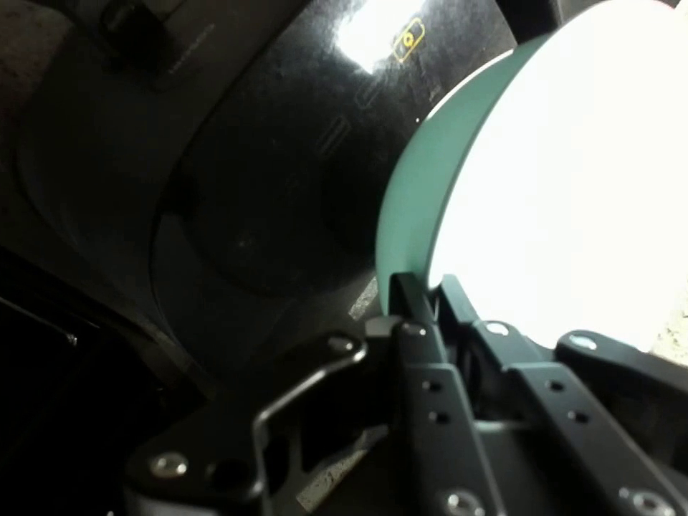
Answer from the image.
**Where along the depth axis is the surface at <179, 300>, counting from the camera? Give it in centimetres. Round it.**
23 cm

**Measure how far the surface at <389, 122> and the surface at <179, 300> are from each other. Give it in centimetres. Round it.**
14 cm

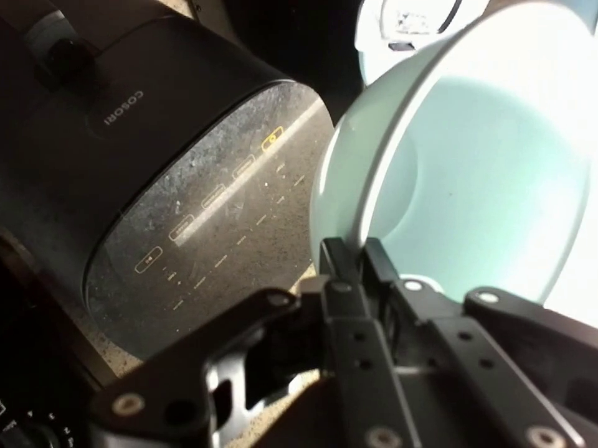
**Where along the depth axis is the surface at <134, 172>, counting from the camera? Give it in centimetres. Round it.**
29 cm

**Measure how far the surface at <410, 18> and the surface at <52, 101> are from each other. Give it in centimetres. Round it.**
29 cm

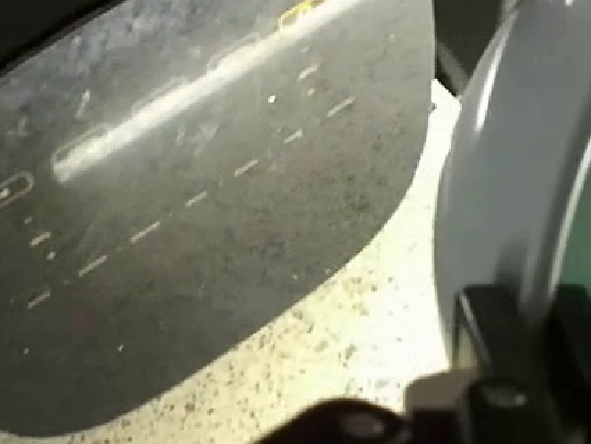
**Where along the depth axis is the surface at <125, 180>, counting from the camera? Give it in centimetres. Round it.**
40 cm

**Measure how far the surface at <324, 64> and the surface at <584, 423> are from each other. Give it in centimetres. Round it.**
30 cm

